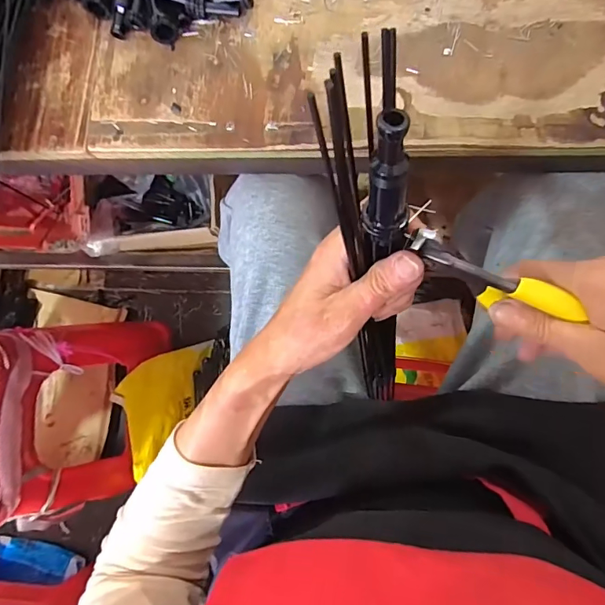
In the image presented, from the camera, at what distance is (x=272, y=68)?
396 millimetres

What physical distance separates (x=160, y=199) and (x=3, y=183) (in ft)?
1.301

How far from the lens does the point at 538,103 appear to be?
0.344m

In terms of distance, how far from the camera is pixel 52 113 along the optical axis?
1.404 feet

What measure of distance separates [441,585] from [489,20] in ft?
1.393

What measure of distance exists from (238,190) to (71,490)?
68.4 cm

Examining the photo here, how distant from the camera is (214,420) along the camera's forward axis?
31.1cm

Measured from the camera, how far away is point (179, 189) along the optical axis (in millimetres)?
995

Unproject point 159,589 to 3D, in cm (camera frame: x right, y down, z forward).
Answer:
(-9.9, 20.3, 33.0)

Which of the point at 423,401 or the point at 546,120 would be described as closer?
the point at 546,120

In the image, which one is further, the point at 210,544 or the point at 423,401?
the point at 423,401

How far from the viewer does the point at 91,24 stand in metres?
0.433

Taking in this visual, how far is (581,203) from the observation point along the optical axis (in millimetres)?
368

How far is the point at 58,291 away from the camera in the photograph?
123.4cm

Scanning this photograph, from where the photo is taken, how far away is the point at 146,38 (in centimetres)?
42.1

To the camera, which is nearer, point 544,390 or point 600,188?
point 600,188

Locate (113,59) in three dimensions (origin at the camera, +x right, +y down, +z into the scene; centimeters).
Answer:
(-17.0, -22.3, 42.6)

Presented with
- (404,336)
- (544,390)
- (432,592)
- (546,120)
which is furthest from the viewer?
(404,336)

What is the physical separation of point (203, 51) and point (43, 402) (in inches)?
41.97

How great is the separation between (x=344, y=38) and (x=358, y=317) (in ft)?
0.908

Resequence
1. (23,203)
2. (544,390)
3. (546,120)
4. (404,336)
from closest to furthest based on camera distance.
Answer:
1. (546,120)
2. (544,390)
3. (404,336)
4. (23,203)

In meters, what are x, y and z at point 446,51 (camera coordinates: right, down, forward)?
(0.126, -0.217, 0.367)

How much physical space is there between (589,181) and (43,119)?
49.4 cm
